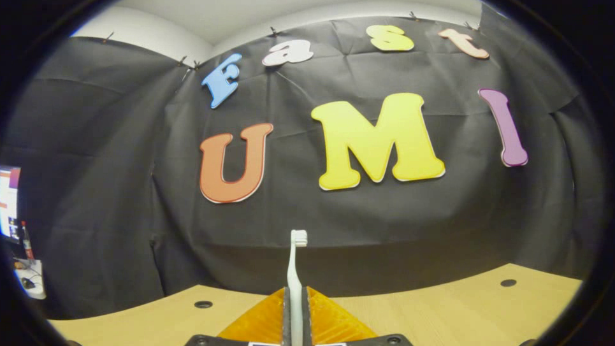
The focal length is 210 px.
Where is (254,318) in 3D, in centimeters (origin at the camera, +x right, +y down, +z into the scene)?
(-2.9, 8.9, 8.2)

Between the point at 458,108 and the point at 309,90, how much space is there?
531 millimetres

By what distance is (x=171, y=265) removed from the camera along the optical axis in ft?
2.142

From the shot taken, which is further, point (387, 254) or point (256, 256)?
point (256, 256)

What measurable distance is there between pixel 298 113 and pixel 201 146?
1.458ft

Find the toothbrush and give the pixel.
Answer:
(292, 278)

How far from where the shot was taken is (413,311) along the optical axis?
1.053 feet

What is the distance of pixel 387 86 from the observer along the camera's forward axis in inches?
24.12

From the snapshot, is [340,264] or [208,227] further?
[208,227]

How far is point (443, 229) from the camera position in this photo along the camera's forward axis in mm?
445

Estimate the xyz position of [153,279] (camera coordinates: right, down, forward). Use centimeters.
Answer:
(-67.8, 50.1, 58.1)

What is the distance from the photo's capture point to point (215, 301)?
452 millimetres

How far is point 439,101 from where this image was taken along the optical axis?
528 millimetres

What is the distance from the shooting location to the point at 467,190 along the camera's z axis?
1.432ft

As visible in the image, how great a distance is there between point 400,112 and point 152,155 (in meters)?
1.070

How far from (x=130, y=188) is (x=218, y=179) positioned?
448mm

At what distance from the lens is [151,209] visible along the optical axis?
0.711m

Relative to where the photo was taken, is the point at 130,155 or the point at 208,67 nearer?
the point at 130,155
